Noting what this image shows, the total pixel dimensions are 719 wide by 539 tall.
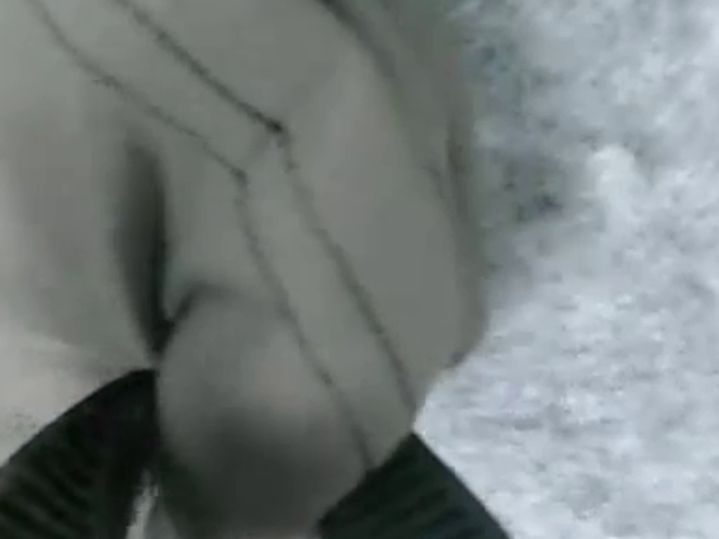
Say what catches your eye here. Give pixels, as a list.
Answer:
- dark olive shirt (56,121)

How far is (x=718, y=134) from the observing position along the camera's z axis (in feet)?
0.359

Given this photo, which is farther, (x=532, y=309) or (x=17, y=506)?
(x=532, y=309)

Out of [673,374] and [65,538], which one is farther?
[673,374]

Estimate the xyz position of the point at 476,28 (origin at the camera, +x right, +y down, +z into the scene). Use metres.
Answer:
(0.014, -0.029, 0.105)

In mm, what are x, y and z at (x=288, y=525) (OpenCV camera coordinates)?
(-9, 32, 107)

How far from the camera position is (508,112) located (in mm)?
109

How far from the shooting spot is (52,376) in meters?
0.131

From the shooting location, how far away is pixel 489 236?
0.116m

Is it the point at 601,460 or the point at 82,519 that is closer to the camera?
the point at 82,519

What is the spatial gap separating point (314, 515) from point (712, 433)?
6.1cm

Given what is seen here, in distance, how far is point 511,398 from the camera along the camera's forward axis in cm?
12.9

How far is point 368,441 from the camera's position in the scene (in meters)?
0.109

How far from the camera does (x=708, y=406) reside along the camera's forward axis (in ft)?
0.415

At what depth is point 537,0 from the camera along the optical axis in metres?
0.104

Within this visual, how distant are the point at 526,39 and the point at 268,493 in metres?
0.066

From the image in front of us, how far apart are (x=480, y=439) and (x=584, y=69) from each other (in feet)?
0.189

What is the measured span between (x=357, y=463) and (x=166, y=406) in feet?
0.092
